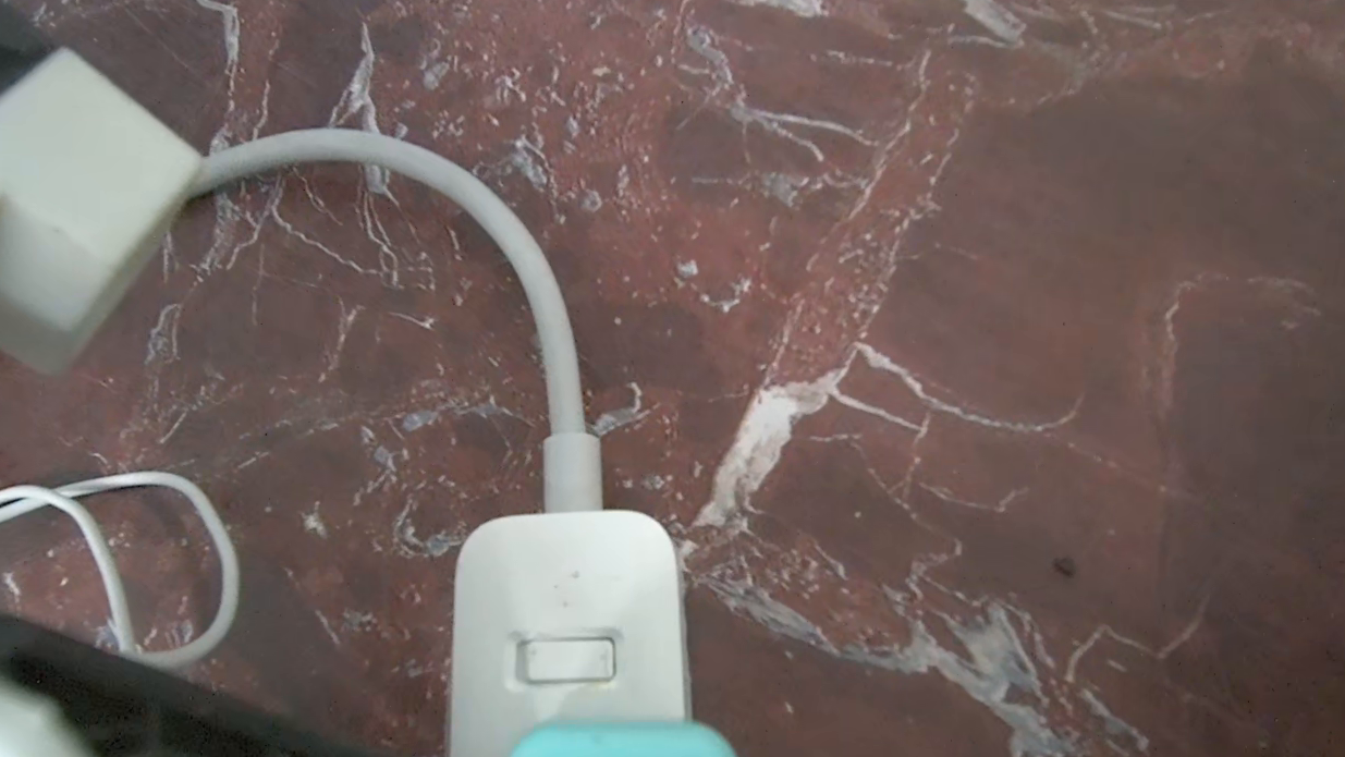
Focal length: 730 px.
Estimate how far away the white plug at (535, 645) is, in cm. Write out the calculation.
True size ≈ 4.0 cm
Endpoints: (453, 651), (684, 637)
Size in the image = √((684 − 453)² + (651 − 637)²) = 231 px
Distance from the camera = focal length × true size / size in the image = 730 × 4.0 / 231 = 12.6 cm
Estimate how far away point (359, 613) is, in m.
0.166
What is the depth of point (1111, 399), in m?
0.150
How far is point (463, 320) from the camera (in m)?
0.182
